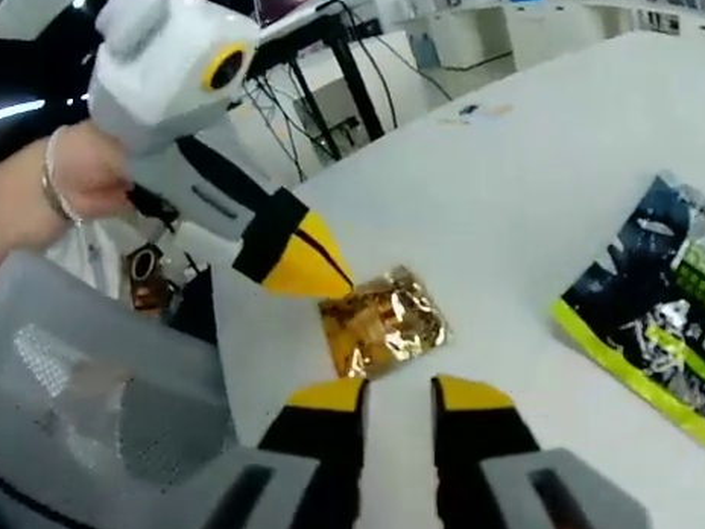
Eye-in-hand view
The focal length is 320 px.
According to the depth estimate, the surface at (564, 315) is 11.8 cm from the camera.
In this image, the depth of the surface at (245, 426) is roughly 15.8 cm.
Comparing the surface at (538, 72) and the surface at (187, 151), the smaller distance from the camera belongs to the surface at (187, 151).
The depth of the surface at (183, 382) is 18.0 cm.
